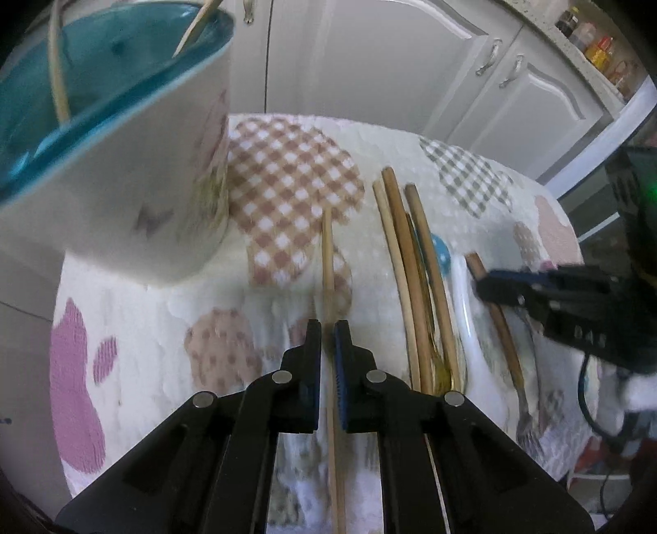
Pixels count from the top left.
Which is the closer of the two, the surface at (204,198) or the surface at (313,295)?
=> The surface at (204,198)
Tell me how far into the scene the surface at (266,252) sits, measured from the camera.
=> 14.9 centimetres
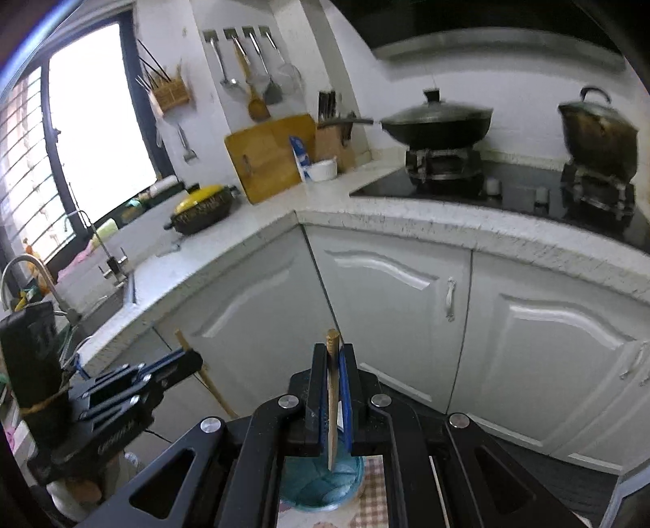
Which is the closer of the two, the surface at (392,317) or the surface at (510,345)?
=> The surface at (510,345)
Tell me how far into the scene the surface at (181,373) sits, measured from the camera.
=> 16.0 centimetres
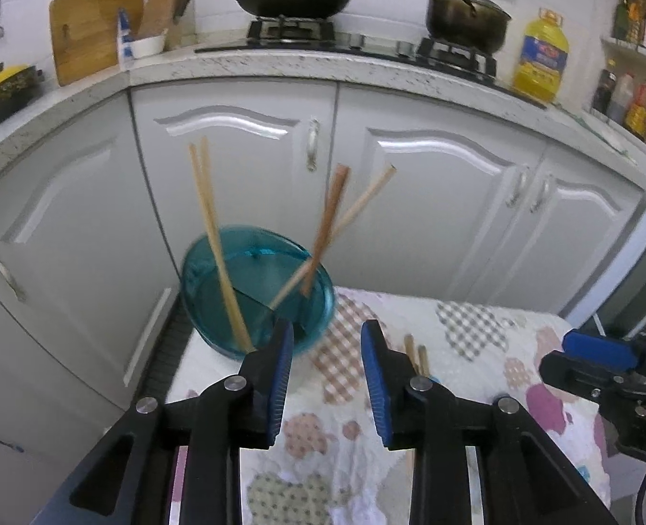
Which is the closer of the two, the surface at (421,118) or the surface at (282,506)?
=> The surface at (282,506)
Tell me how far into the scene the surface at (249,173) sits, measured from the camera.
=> 59.8 centimetres
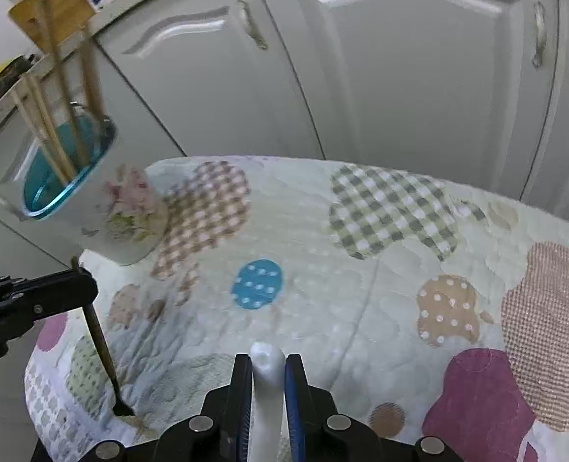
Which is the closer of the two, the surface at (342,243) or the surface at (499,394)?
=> The surface at (499,394)
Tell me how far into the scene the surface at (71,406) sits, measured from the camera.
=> 20.9 centimetres
